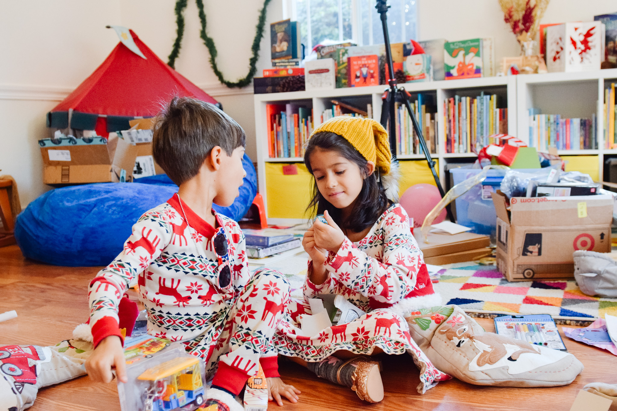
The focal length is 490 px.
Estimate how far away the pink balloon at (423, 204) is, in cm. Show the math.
Opposite edges: (419, 183), (434, 223)
True size ≈ 21.7 cm
Size in pixels = sqrt((434 - 419)^2 + (223 - 183)^2) = 43 px
Depth = focal length * true size / size in pixels = 490 * 21.7 / 43 = 247.3 cm
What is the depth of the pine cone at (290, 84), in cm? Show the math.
Opposite edges: (276, 87), (305, 85)
True size ≈ 17.6 cm
Size in pixels = sqrt((305 - 276)^2 + (87 - 85)^2) = 29 px
Depth = focal length * true size / size in pixels = 490 * 17.6 / 29 = 297.4 cm
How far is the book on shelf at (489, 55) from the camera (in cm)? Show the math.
Opposite edges: (488, 37), (489, 76)
True size ≈ 21.8 cm
Size in pixels = sqrt((489 - 488)^2 + (76 - 37)^2) = 39 px
Depth = focal length * true size / size in pixels = 490 * 21.8 / 39 = 273.9 cm
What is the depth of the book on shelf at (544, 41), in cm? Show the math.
Opposite edges: (561, 23), (545, 60)
True size ≈ 22.1 cm
Size in pixels = sqrt((561 - 545)^2 + (60 - 23)^2) = 40 px
Depth = focal length * true size / size in pixels = 490 * 22.1 / 40 = 270.7 cm
